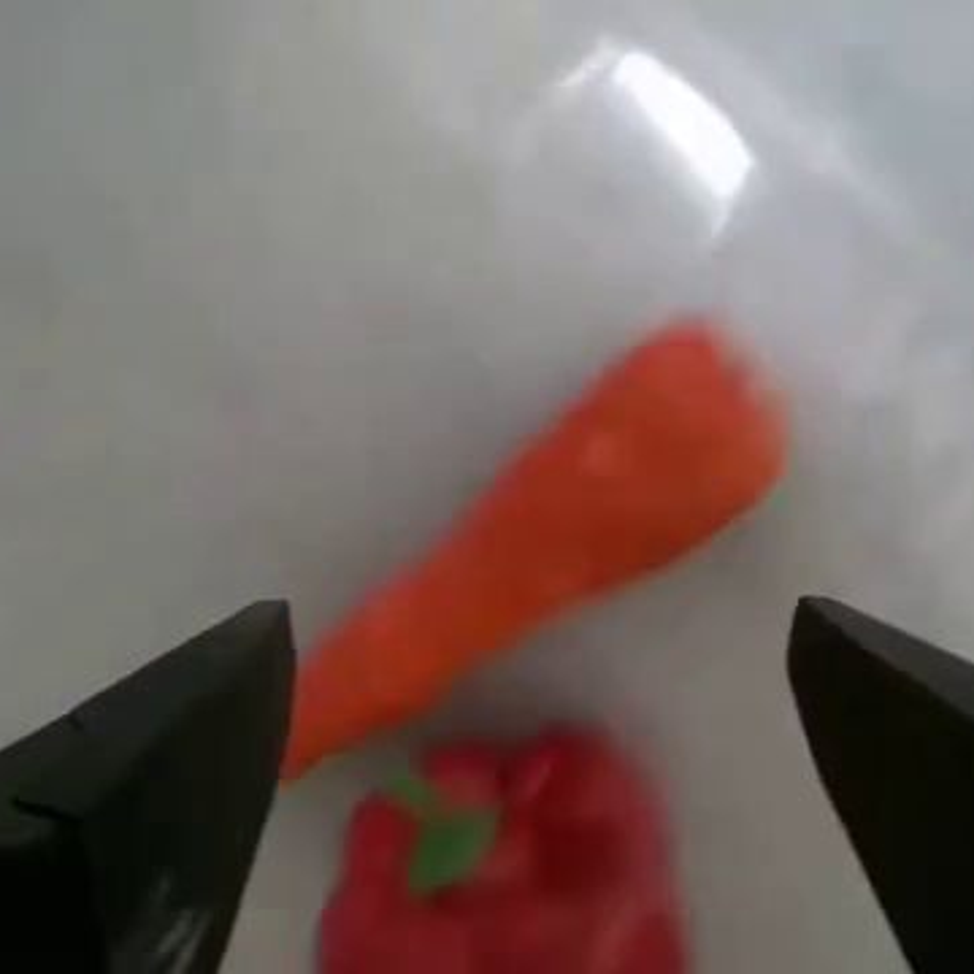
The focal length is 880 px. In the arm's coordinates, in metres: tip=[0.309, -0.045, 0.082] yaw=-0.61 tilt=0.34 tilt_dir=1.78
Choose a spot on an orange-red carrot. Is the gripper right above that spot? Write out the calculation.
Orange-red carrot: at (653, 464)
Spot straight below the gripper: (593, 546)
Gap right in the picture ≈ 0.012 m
Gap up in the picture ≈ 0.017 m
Picture right, in the arm's axes = (cos(yaw), sin(yaw)) = (cos(-0.61), sin(-0.61)) = (0.820, -0.573)
Picture up, in the arm's axes = (-sin(yaw), cos(yaw)) = (0.573, 0.820)
Move = gap right × picture right + gap up × picture up = 0.012 × (0.820, -0.573) + 0.017 × (0.573, 0.820) = (0.020, 0.007) m
Goal = tip + move = (0.309, -0.045) + (0.020, 0.007) = (0.329, -0.038) m
Distance to move = √(0.020² + 0.007²) = 0.021 m
Lined up (within 0.02 m)? 0.021 ≥ 0.02, so no
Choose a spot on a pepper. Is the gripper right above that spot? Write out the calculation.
Pepper: at (509, 856)
Spot straight below the gripper: (593, 546)
Gap right in the picture ≈ -0.011 m
Gap up in the picture ≈ -0.053 m
Picture right, in the arm's axes = (cos(yaw), sin(yaw)) = (cos(-0.61), sin(-0.61)) = (0.820, -0.573)
Picture up, in the arm's axes = (-sin(yaw), cos(yaw)) = (0.573, 0.820)
Move = gap right × picture right + gap up × picture up = -0.011 × (0.820, -0.573) + (-0.053) × (0.573, 0.820) = (-0.039, -0.037) m
Goal = tip + move = (0.309, -0.045) + (-0.039, -0.037) = (0.270, -0.082) m
Distance to move = √((-0.039)² + (-0.037)²) = 0.054 m
Lined up (within 0.02 m)? 0.054 ≥ 0.02, so no
